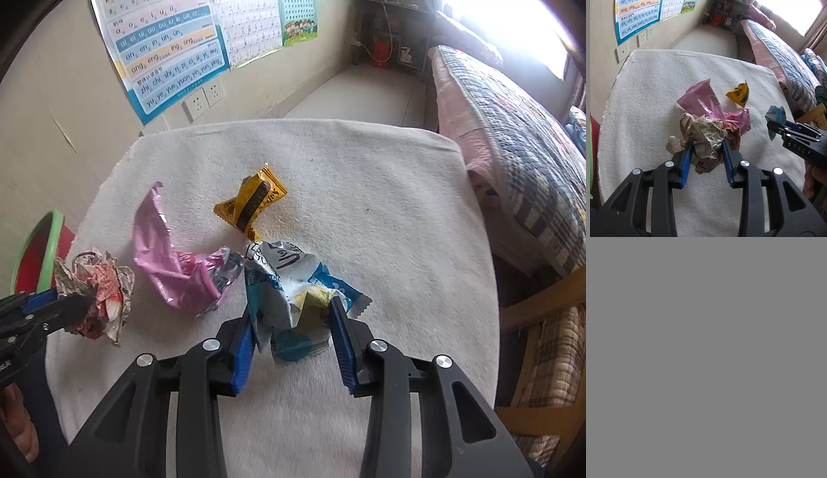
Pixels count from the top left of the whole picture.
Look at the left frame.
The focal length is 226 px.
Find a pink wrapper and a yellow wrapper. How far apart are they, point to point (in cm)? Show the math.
Pink wrapper: pixel (164, 265), depth ≈ 16.1 cm
Yellow wrapper: pixel (252, 206), depth ≈ 16.6 cm
Difference in the image plane ≈ 8.7 cm
Depth difference = 16.6 - 16.1 = 0.5 cm
Straight-line distance = sqrt(difference in the image plane^2 + depth difference^2) = sqrt(8.7^2 + 0.5^2) = 8.7 cm
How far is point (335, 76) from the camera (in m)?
1.320
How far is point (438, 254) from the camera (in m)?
0.175
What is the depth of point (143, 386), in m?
0.050
